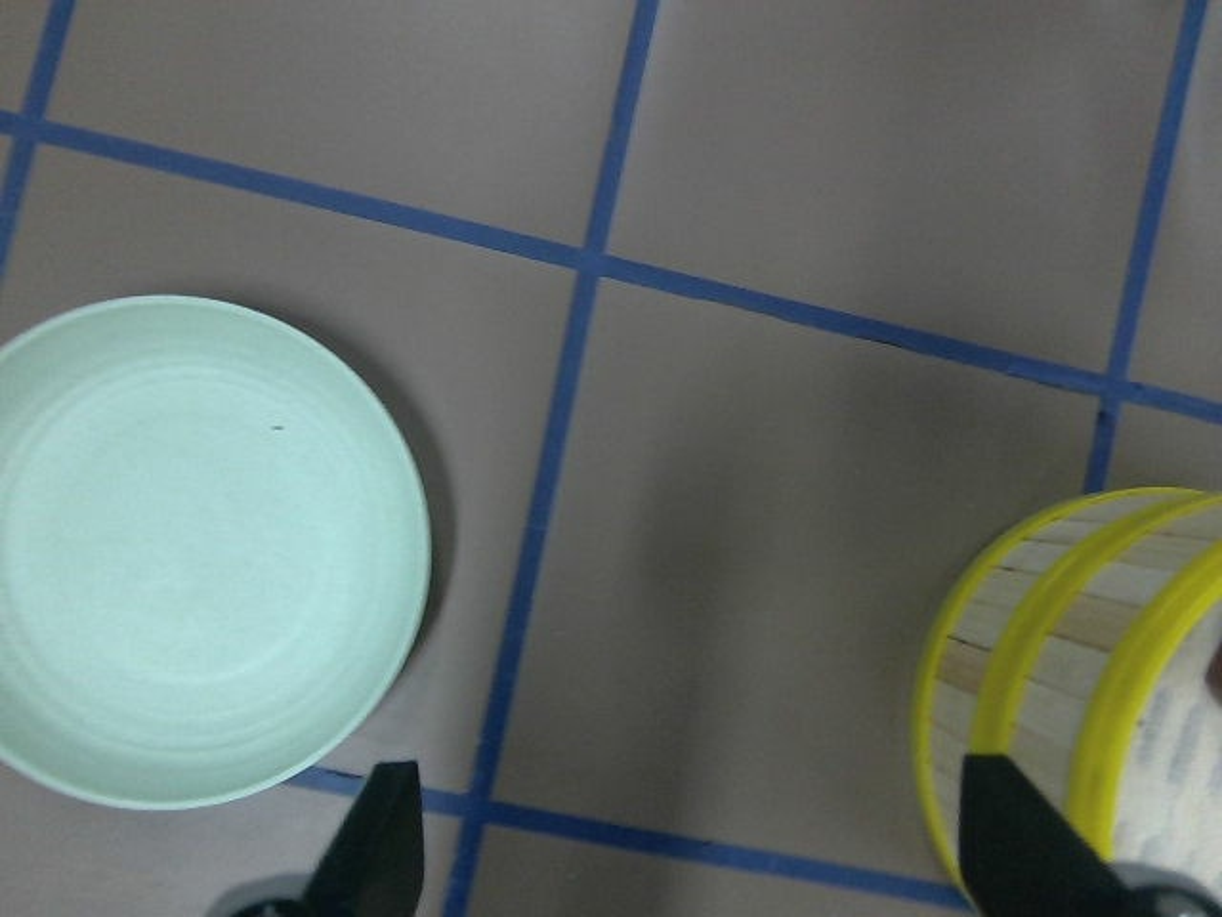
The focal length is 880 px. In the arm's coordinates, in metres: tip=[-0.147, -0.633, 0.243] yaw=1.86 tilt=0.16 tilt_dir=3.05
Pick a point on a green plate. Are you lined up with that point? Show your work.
Green plate: pixel (214, 516)
Going straight down, the gripper lands at: (613, 611)
Gap right in the image: about -0.173 m
Gap up in the image: about 0.044 m
Image right, in the arm's axes = (cos(yaw), sin(yaw)) = (cos(1.86), sin(1.86)) = (-0.285, 0.958)
Image up, in the arm's axes = (-sin(yaw), cos(yaw)) = (-0.958, -0.285)
Move = gap right * image right + gap up * image up = -0.173 * (-0.285, 0.958) + 0.044 * (-0.958, -0.285) = (0.007, -0.178) m
Goal = tip + move = (-0.147, -0.633) + (0.007, -0.178) = (-0.140, -0.811) m
Length of the move = sqrt(0.007^2 + (-0.178)^2) = 0.178 m
Lined up (within 0.02 m)? 0.178 >= 0.02, so no
